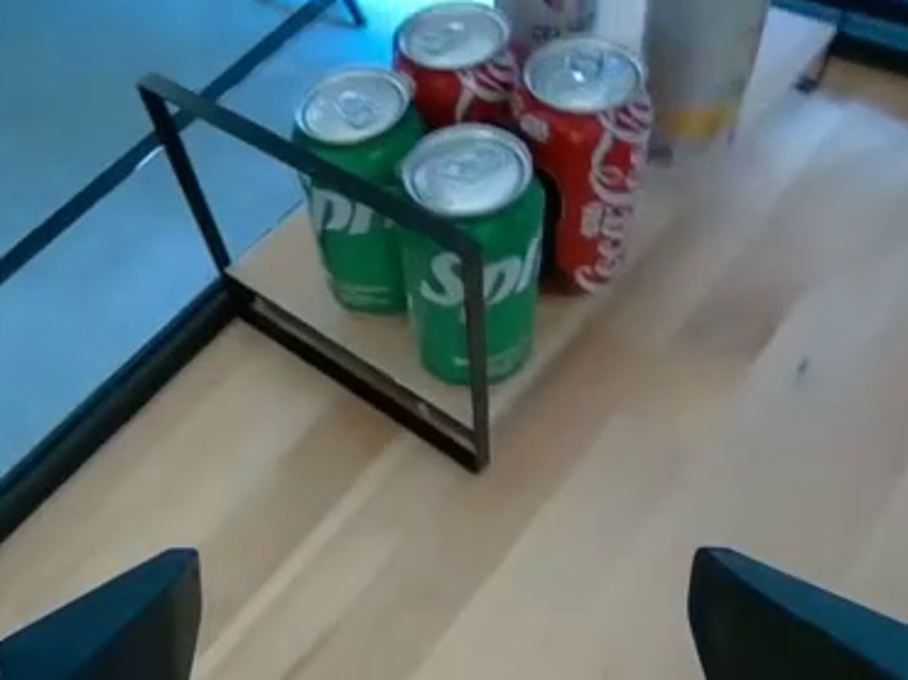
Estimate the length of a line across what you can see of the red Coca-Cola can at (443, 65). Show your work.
Real size: about 5.6 cm
Edge pixels: (398, 69), (516, 61)
Apparent size = sqrt((516 - 398)^2 + (69 - 61)^2) = 118 px
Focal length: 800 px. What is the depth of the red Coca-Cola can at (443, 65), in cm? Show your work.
Distance from the camera = focal length * real size / apparent size = 800 * 5.6 / 118 = 38.0 cm
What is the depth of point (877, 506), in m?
0.407
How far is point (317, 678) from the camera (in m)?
0.402
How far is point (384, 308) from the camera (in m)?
0.441
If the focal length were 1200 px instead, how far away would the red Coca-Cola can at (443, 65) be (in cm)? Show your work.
Distance from the camera = focal length * real size / apparent size = 1200 * 5.6 / 118 = 56.9 cm
